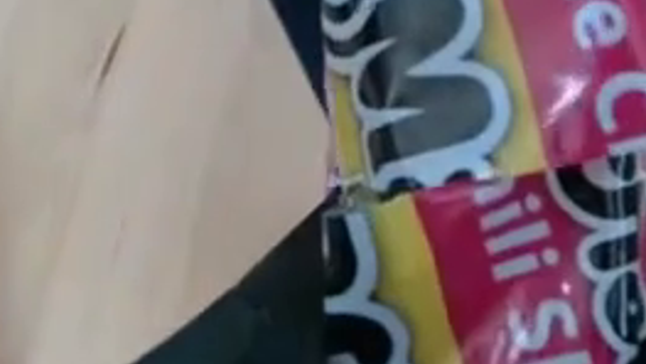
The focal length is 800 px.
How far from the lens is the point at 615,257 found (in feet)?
0.23

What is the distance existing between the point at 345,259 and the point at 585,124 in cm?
2.5

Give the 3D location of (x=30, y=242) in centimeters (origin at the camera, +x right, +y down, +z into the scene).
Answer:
(-10.6, 2.1, 30.1)

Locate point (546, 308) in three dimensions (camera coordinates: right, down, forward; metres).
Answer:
(0.019, 0.011, 0.068)

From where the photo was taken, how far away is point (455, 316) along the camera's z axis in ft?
0.23

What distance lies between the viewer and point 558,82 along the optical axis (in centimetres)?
6.8

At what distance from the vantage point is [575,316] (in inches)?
2.67

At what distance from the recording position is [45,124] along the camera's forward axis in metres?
0.32

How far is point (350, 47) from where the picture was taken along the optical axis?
75mm

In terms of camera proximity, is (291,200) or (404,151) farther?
(291,200)

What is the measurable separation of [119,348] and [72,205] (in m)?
0.06

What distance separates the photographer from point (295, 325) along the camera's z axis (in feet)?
0.23

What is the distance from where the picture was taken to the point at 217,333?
0.226 feet

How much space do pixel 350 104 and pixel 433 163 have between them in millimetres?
11

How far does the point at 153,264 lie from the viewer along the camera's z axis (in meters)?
0.30

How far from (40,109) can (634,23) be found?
284 millimetres

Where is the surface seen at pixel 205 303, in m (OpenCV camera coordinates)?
(-0.041, 0.042, 0.294)

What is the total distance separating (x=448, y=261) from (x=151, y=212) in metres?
0.25

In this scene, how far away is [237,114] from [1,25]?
104mm

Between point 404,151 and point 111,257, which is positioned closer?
point 404,151
